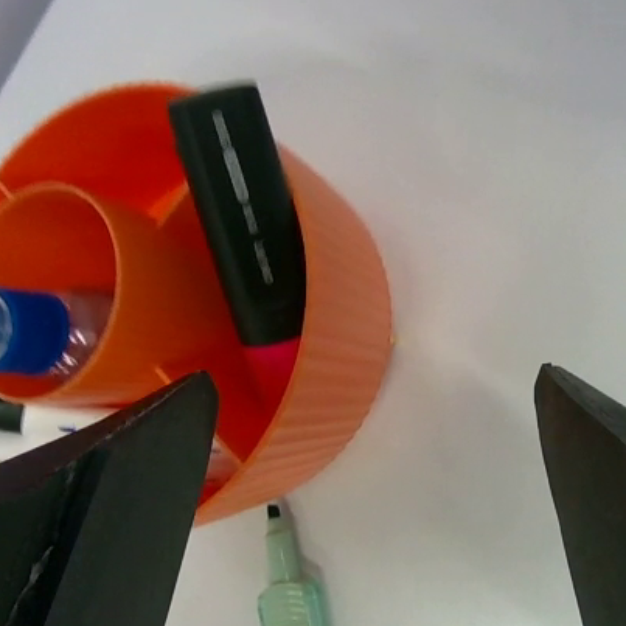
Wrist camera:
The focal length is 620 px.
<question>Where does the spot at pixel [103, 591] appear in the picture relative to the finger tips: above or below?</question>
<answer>below</answer>
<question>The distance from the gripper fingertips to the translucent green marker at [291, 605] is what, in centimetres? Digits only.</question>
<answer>14.0</answer>
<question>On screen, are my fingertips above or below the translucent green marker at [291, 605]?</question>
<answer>above</answer>
